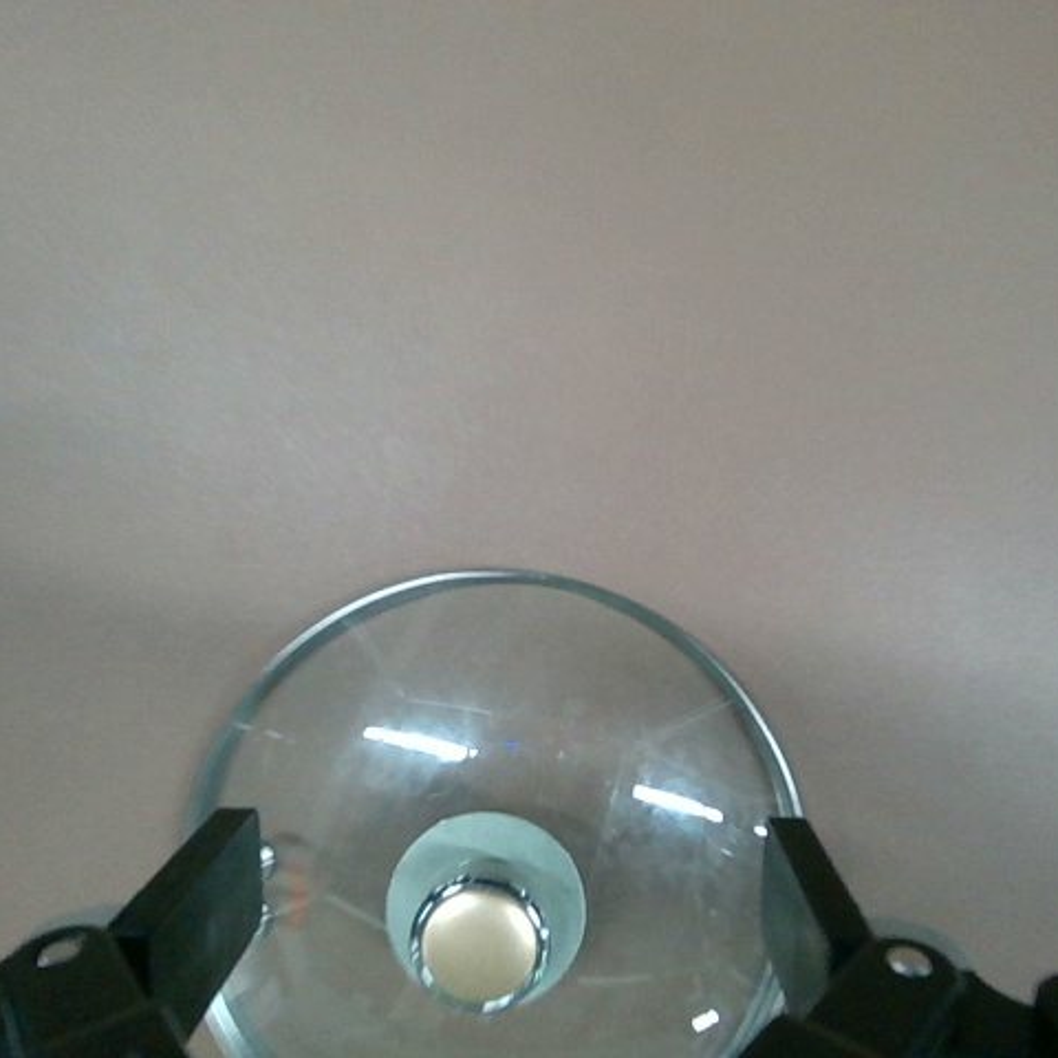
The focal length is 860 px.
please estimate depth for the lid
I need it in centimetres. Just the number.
33.5

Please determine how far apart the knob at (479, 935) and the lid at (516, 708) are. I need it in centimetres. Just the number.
8.7

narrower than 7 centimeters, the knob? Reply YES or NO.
YES.

